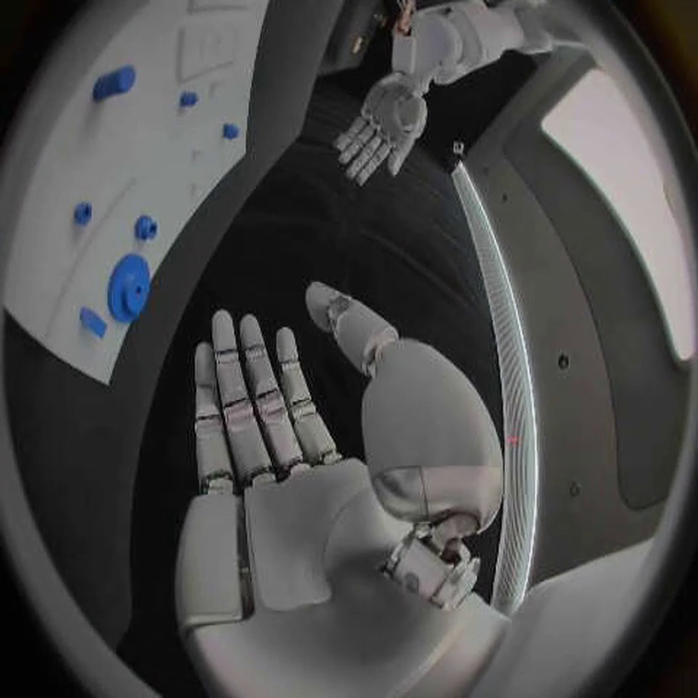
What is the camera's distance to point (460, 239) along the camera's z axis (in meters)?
1.63

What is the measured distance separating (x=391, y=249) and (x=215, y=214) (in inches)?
36.96

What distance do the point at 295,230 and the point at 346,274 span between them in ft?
0.95

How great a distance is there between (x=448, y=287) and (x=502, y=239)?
1.37 metres

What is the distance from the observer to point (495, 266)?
1.59 metres

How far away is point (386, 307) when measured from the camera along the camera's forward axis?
2.822 ft

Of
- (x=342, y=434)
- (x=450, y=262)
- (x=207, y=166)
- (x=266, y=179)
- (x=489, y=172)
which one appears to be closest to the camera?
(x=207, y=166)

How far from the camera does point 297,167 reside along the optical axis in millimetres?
997

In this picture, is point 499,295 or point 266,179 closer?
point 266,179

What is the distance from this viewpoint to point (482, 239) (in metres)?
1.83

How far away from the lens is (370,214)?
1085 mm

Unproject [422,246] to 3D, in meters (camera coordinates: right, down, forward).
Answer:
(0.530, -0.554, 1.206)

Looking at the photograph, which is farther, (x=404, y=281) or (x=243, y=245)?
(x=404, y=281)

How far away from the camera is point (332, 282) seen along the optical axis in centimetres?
79.7

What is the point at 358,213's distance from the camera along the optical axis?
41.11 inches

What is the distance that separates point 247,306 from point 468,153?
12.758 ft

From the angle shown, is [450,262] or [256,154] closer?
[256,154]

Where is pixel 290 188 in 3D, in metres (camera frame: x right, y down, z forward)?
(-0.294, -0.694, 0.907)

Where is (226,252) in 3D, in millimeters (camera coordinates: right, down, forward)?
(-467, -303, 658)

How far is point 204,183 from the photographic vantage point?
0.702 ft

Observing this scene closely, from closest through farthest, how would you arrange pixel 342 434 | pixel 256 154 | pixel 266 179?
pixel 256 154 → pixel 342 434 → pixel 266 179

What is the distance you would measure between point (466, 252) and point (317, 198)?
56.86 inches

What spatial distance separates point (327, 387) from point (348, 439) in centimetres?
15.5
